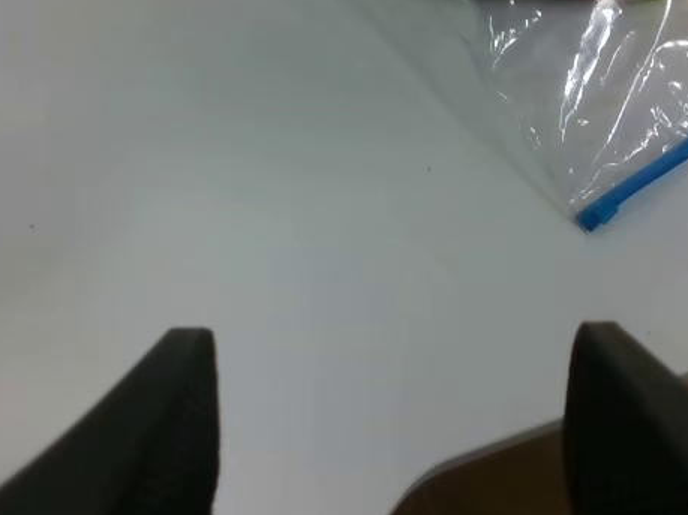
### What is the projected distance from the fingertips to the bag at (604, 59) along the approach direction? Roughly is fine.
That'd be 38 cm.

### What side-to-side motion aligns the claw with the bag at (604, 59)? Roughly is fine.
13 cm to the right to line up with the bag at (604, 59).

